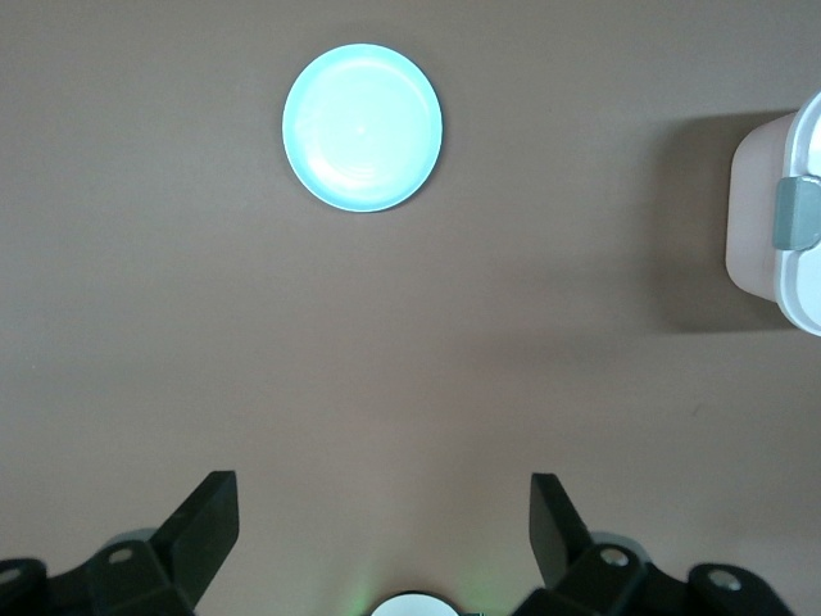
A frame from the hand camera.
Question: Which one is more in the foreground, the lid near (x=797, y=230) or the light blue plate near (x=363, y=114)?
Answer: lid

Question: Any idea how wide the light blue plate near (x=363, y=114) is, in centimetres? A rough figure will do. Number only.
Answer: 18

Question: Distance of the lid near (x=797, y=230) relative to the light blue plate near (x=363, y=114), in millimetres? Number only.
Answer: 454

